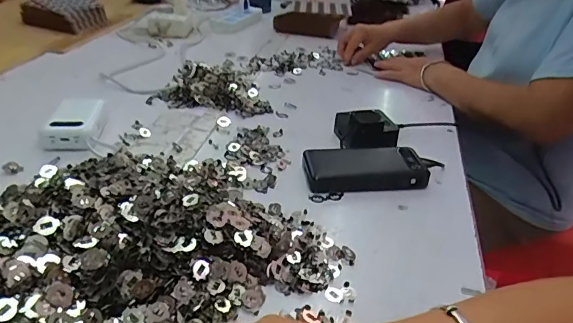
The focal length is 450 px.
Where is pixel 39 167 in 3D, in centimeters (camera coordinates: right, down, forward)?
(-32.1, 0.8, 58.9)

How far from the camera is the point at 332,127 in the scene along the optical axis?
28.02 inches

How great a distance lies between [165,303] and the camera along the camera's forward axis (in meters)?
0.40

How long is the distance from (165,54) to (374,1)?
617 millimetres

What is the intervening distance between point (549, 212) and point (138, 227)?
0.75 m

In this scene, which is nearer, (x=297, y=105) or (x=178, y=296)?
(x=178, y=296)

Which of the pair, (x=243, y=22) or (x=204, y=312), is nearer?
(x=204, y=312)

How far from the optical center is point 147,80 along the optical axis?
0.86 meters

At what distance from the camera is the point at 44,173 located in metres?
0.57

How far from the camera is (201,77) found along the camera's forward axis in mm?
819

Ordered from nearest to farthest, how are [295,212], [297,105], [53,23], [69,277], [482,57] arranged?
[69,277] → [295,212] → [297,105] → [482,57] → [53,23]

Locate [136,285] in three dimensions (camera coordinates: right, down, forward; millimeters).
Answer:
(-130, 108, 393)

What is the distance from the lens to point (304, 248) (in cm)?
46.8

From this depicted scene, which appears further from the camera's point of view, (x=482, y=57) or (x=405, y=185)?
(x=482, y=57)

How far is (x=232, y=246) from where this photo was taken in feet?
1.40

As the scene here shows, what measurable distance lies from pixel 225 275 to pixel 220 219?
0.05 m

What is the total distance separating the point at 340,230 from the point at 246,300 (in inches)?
5.91

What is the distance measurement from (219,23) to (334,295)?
899 mm

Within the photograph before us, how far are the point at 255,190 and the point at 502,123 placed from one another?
1.406ft

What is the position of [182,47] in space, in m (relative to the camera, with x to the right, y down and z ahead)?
(-0.231, -0.254, 1.009)

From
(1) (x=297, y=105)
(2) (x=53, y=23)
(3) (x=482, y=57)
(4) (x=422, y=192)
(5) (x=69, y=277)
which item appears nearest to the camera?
(5) (x=69, y=277)

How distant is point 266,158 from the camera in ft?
2.06

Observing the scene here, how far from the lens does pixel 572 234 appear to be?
2.993 ft
